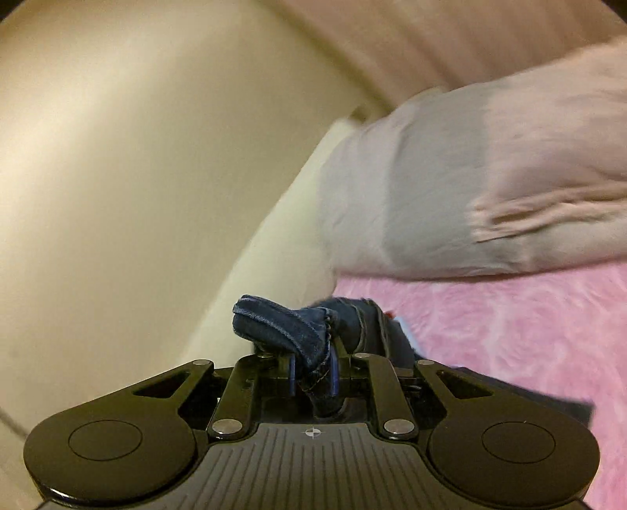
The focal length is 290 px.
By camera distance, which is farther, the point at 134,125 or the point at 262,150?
the point at 262,150

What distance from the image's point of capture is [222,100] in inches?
40.77

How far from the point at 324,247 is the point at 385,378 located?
2.418ft

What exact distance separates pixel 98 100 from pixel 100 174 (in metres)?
0.310

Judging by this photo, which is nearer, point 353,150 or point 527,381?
point 527,381

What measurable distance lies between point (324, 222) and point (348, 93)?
1.112 meters

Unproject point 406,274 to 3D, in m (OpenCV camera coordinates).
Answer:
(0.199, 0.004, 0.600)

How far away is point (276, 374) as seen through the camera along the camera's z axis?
91 millimetres

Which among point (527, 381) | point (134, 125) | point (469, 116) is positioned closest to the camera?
point (527, 381)

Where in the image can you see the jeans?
(282, 325)

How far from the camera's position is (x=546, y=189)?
31.9 centimetres

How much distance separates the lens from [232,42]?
1.048 metres

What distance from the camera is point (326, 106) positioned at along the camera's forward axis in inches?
53.08

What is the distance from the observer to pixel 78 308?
2.306ft

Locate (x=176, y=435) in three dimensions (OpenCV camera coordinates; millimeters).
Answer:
(-30, 35, 52)

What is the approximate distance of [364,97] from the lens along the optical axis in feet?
4.785

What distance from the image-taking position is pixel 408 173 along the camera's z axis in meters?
0.632

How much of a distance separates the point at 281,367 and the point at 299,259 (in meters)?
0.808
